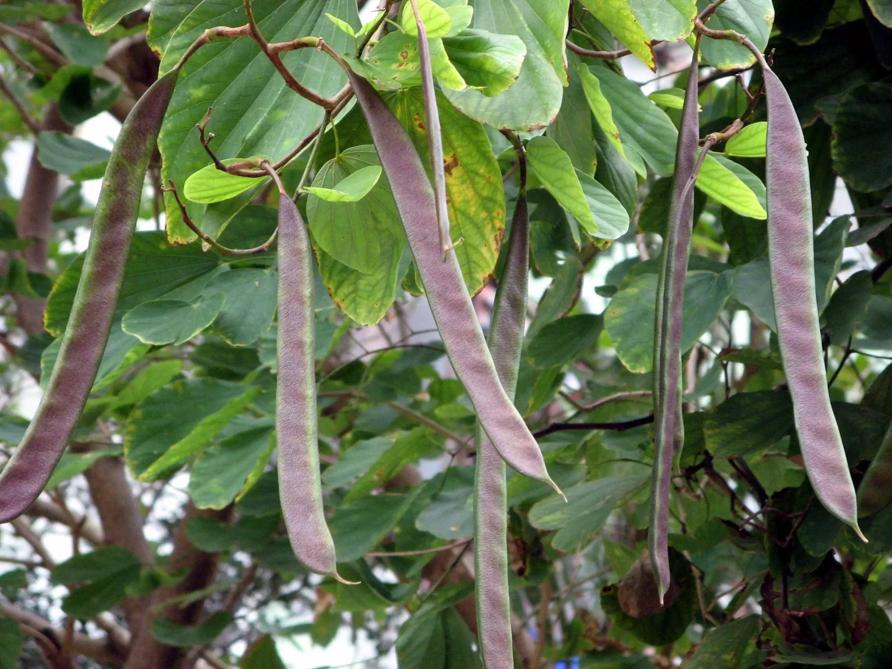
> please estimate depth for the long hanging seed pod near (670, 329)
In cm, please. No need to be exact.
55 cm
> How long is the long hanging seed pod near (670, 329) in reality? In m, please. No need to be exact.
0.23 m
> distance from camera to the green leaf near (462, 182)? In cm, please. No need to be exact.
58 cm
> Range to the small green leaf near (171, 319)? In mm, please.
739 mm
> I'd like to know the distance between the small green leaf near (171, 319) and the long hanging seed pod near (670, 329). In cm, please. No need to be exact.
31 cm
